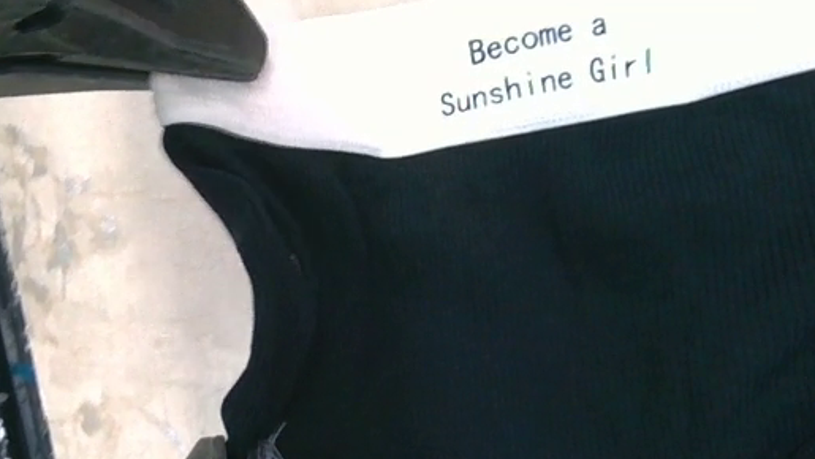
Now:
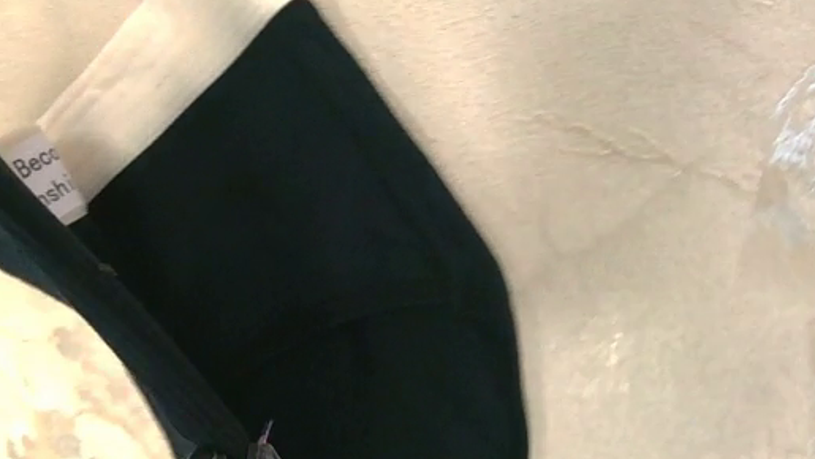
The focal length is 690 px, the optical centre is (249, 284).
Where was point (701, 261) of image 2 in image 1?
out of view
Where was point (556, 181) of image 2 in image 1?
out of view
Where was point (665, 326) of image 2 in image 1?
out of view
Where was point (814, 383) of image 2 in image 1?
out of view
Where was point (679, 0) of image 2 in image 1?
out of view
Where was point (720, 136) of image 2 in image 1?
out of view
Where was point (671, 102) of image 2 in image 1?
out of view
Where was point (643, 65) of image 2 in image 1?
out of view
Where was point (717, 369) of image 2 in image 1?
out of view
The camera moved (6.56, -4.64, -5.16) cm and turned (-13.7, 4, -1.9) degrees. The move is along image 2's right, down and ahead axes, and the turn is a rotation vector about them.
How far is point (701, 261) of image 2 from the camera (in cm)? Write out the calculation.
In image 1: out of view, so can't triangulate
Depth by eye ~ 18.8 cm
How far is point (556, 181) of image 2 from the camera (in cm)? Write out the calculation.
In image 1: out of view, so can't triangulate
Depth by eye ~ 19.8 cm
